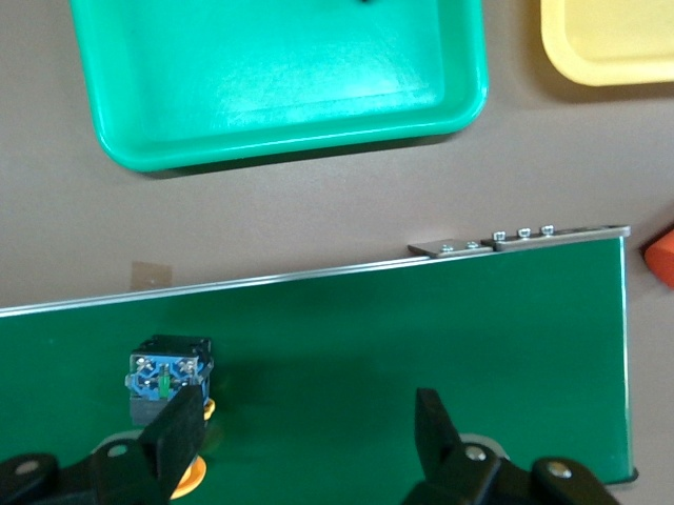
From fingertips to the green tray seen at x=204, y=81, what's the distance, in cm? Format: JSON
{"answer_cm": 22.6}
